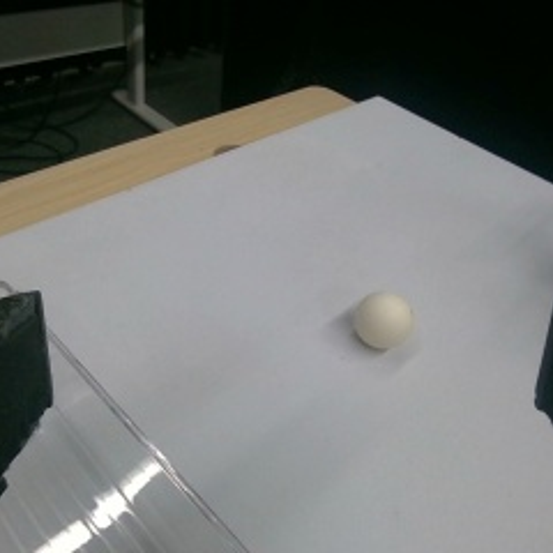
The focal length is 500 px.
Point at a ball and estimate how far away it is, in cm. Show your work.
Location: (383, 319)
Edge pixels: (366, 297), (399, 342)
Size in the image = √((399 - 366)² + (342 - 297)²) = 56 px
Physical size ≈ 3.7 cm
Distance = focal length · physical size / size in the image = 500 · 3.7 / 56 = 33.0 cm
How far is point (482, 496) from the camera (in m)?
0.292
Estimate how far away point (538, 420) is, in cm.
33.6
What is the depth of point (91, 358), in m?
0.327
